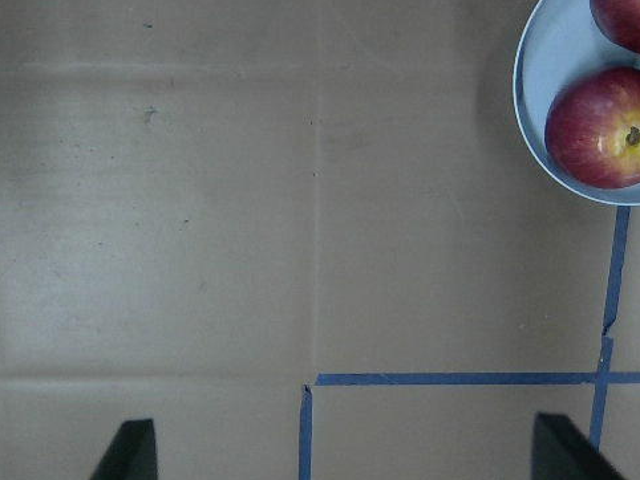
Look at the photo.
What's the depth of the spot at column 620, row 5 in this frame (centimeters)?
Answer: about 37.4 cm
In this picture, how far from the camera is the spot at column 106, row 120 (centimeters)?
Answer: about 43.0 cm
Kindly provide the distance between the spot at column 275, row 443 and the spot at column 506, row 4. I need it in centimeters.
Answer: about 37.8 cm
Distance of the spot at column 442, row 299 from the lens (centimeters)?
Answer: about 48.0 cm
Which of the spot at column 483, row 383 or the spot at column 506, row 4 is the shorter distance from the camera?
Answer: the spot at column 506, row 4
In this picture, how far from the camera is the spot at column 275, row 443 (centimeters)?
Answer: about 50.7 cm
Estimate the distance from the camera to the spot at column 464, row 413. I need it in centimeters.
Answer: about 50.8 cm
Between the spot at column 620, row 5 and the spot at column 106, row 120, what's the distance (centimeters)?
Answer: about 34.7 cm
